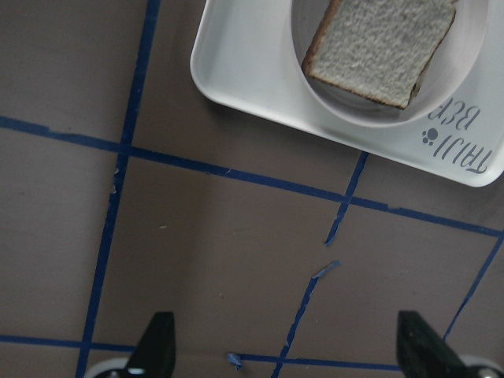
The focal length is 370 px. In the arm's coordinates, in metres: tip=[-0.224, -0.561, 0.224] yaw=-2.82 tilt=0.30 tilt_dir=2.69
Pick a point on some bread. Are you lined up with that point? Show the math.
Bread: pixel (372, 49)
Going straight down, the gripper lands at: (218, 178)
Error right in the picture ≈ 0.138 m
Error up in the picture ≈ 0.120 m
Picture right, in the arm's axes = (cos(yaw), sin(yaw)) = (cos(-2.82), sin(-2.82)) = (-0.949, -0.316)
Picture up, in the arm's axes = (-sin(yaw), cos(yaw)) = (0.316, -0.949)
Move = error right × picture right + error up × picture up = 0.138 × (-0.949, -0.316) + 0.120 × (0.316, -0.949) = (-0.093, -0.157) m
Target = tip + move = (-0.224, -0.561) + (-0.093, -0.157) = (-0.317, -0.718) m
Distance to move = √((-0.093)² + (-0.157)²) = 0.182 m
Lined up (within 0.02 m)? 0.182 ≥ 0.02, so no
